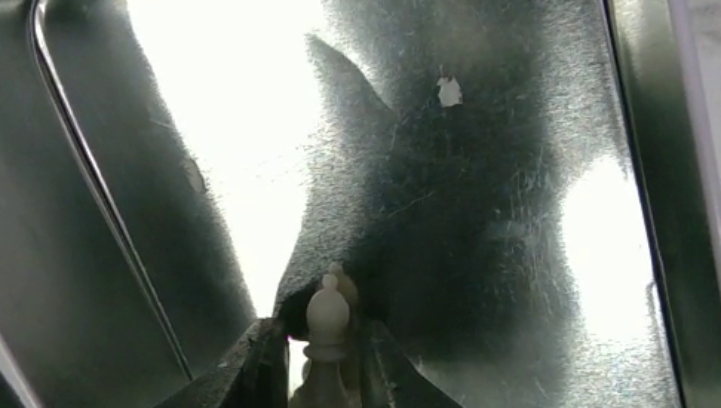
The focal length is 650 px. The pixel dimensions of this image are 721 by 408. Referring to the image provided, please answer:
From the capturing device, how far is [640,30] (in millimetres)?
120

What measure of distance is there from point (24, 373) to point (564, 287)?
108 mm

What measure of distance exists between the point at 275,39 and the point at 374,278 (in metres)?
0.056

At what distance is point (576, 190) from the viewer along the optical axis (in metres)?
0.132

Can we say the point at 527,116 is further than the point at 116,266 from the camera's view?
No

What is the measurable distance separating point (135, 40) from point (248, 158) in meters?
0.034

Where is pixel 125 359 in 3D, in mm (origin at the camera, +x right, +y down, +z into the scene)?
(-53, 35, 140)

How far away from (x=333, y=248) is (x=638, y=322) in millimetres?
68

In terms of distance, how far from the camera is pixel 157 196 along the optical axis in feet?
0.487

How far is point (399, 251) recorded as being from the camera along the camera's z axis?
5.60 inches

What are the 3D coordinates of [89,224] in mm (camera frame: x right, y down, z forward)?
(-61, 5, 144)

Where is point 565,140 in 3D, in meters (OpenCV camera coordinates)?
(0.040, -0.012, 0.129)

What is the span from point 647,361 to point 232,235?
0.097m

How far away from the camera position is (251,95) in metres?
0.138

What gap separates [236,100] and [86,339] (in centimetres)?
5.9

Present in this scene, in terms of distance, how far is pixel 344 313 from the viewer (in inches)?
5.71

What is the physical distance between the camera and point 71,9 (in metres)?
0.138

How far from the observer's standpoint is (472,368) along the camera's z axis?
5.83 inches

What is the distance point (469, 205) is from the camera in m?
0.137

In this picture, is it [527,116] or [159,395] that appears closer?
[527,116]
